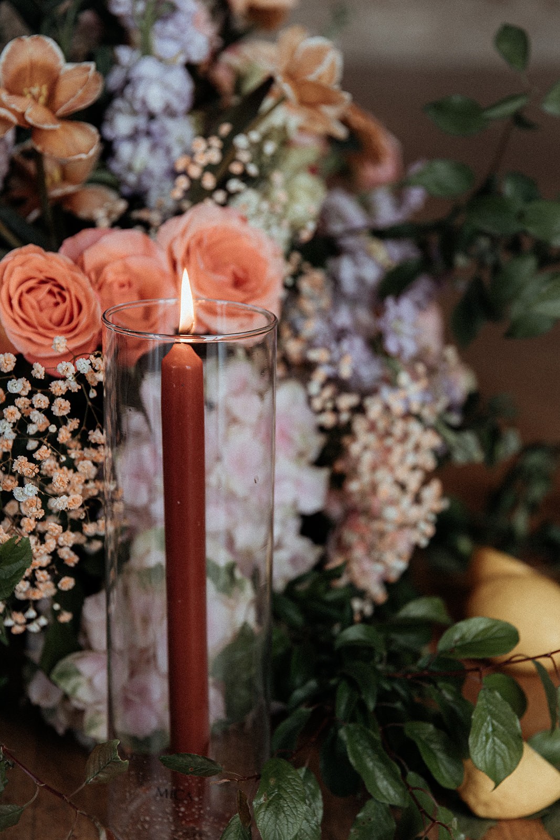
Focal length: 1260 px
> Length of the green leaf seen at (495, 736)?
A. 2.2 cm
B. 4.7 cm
B.
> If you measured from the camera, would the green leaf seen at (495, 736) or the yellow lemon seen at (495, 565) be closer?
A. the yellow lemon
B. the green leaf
B.
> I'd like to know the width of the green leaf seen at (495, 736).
2.6 cm
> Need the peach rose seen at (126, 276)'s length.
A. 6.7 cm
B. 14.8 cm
A.
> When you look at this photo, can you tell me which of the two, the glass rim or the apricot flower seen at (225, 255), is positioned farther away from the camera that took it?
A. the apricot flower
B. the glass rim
A.
